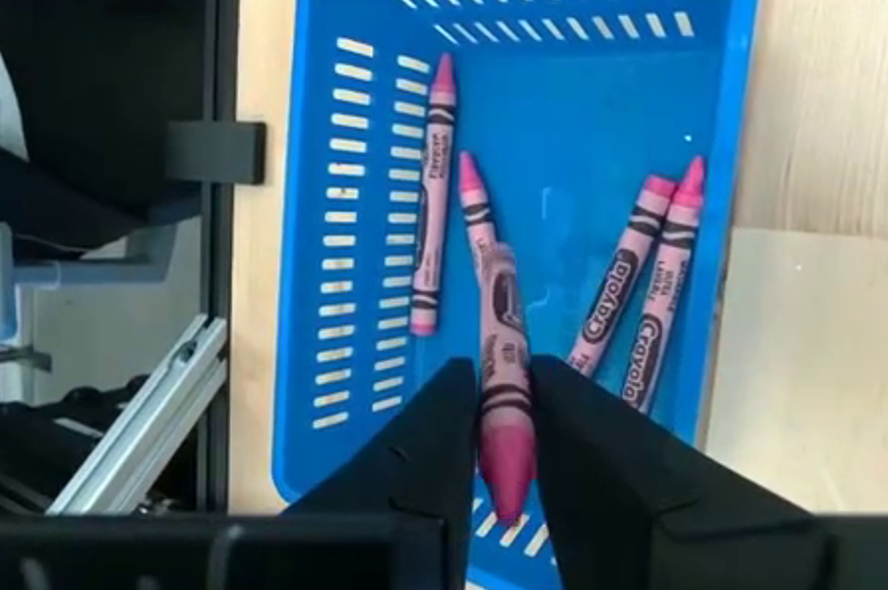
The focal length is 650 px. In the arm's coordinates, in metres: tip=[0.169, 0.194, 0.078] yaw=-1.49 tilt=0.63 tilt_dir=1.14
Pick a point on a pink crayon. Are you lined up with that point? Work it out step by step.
Pink crayon: at (506, 375)
Where the gripper would land if it went straight down: (643, 319)
Offset right in the image ≈ 0.004 m
Offset up in the image ≈ 0.003 m
Image right, in the arm's axes = (cos(yaw), sin(yaw)) = (cos(-1.49), sin(-1.49)) = (0.081, -0.997)
Image up, in the arm's axes = (-sin(yaw), cos(yaw)) = (0.997, 0.081)
Move = offset right * image right + offset up * image up = 0.004 * (0.081, -0.997) + 0.003 * (0.997, 0.081) = (0.003, -0.004) m
New position = tip + move = (0.169, 0.194) + (0.003, -0.004) = (0.172, 0.190) m
Length of the move = sqrt(0.003^2 + (-0.004)^2) = 0.005 m
Lined up (within 0.02 m)? 0.005 < 0.02, so yes
